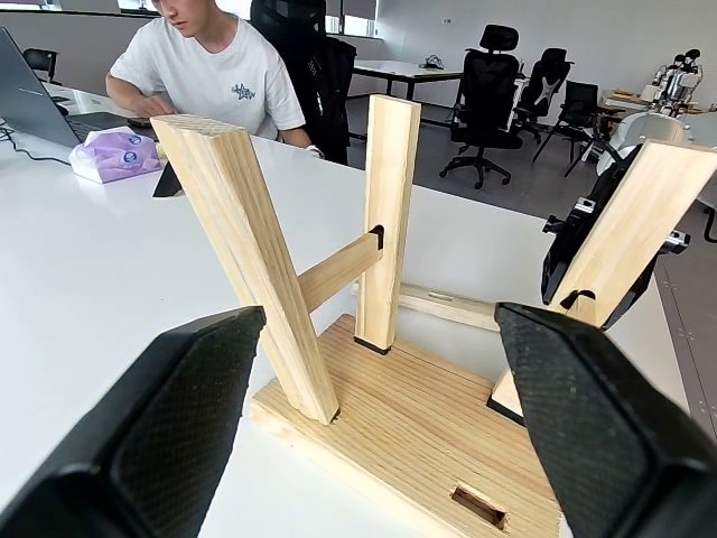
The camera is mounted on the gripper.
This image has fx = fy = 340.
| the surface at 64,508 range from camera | 44 mm |
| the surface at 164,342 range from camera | 65 mm |
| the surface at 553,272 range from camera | 257 mm |
